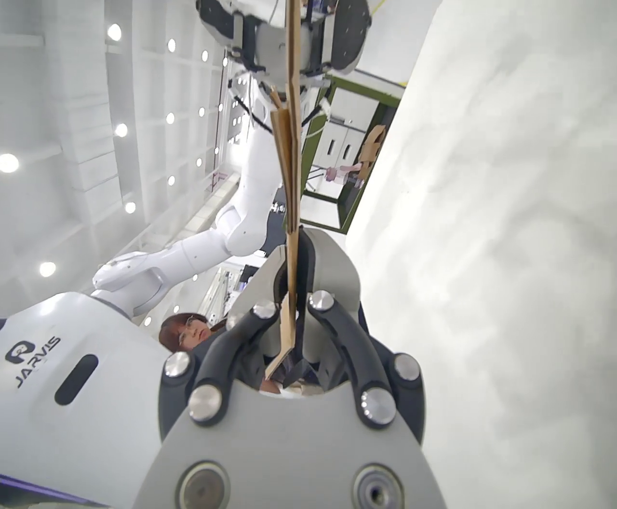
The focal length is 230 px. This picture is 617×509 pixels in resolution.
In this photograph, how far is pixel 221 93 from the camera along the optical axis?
6158 millimetres

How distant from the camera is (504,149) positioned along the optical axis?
0.768 ft

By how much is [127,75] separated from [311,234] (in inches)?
212.20

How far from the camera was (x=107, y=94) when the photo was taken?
3529mm

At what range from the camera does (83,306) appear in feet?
1.188

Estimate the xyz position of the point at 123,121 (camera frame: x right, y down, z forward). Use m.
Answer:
(-3.211, -2.228, 4.002)

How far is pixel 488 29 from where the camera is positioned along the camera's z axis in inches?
10.86

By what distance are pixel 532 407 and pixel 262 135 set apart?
427 mm

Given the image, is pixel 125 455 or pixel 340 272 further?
pixel 125 455

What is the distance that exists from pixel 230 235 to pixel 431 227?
0.395 metres

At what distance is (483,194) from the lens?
0.252 metres

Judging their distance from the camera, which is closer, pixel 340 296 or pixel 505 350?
pixel 340 296

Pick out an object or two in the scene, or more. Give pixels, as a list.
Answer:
- carton (291, 159)

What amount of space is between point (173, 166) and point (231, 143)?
2171 mm

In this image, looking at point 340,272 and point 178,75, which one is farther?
point 178,75

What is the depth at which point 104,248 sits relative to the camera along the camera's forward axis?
14.086 ft

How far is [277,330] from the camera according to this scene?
0.274 ft

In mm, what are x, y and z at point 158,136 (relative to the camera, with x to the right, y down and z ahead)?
(-2969, -2255, 4704)
